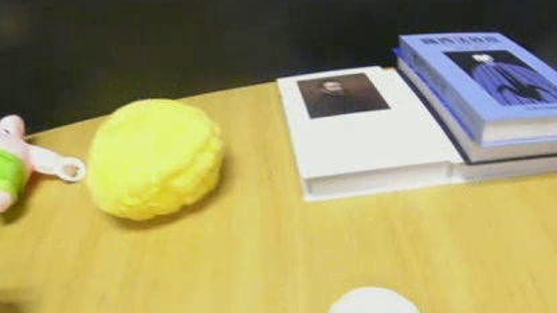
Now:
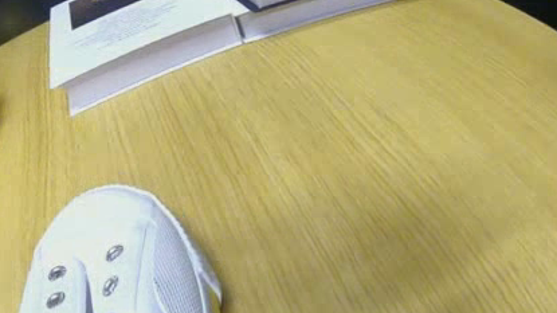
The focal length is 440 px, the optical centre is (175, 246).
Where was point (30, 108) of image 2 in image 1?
[263, 176]
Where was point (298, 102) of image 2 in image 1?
[483, 249]
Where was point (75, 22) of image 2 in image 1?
[311, 110]
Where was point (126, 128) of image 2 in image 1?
[358, 230]
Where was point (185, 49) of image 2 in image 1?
[406, 175]
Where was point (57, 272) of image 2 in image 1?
out of view
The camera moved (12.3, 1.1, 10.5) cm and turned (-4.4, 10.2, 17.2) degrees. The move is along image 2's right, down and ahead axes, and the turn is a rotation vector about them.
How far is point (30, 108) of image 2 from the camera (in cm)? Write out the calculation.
In image 1: (263, 176)
Lens distortion: too large to triangulate
Depth by eye ≈ 39.2 cm
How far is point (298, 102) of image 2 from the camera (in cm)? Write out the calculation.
In image 1: (483, 249)
Lens distortion: too large to triangulate
Depth by eye ≈ 26.7 cm
